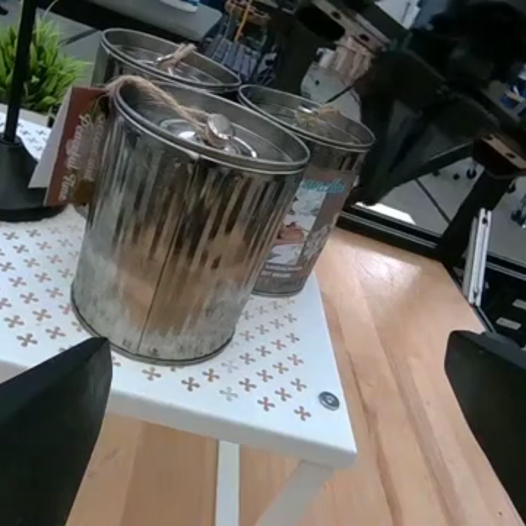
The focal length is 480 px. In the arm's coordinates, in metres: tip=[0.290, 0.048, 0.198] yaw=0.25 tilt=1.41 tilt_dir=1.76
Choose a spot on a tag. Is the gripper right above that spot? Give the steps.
Tag: at (79, 129)
Where the gripper would land: (192, 521)
Gap right in the picture ≈ -0.074 m
Gap up in the picture ≈ 0.101 m
Picture right, in the arm's axes = (cos(yaw), sin(yaw)) = (cos(0.25), sin(0.25)) = (0.969, 0.247)
Picture up, in the arm's axes = (-sin(yaw), cos(yaw)) = (-0.247, 0.969)
Move = gap right × picture right + gap up × picture up = -0.074 × (0.969, 0.247) + 0.101 × (-0.247, 0.969) = (-0.097, 0.080) m
Goal = tip + move = (0.290, 0.048) + (-0.097, 0.080) = (0.193, 0.128) m
Length of the move = √((-0.097)² + 0.080²) = 0.126 m
Lined up (within 0.02 m)? 0.126 ≥ 0.02, so no
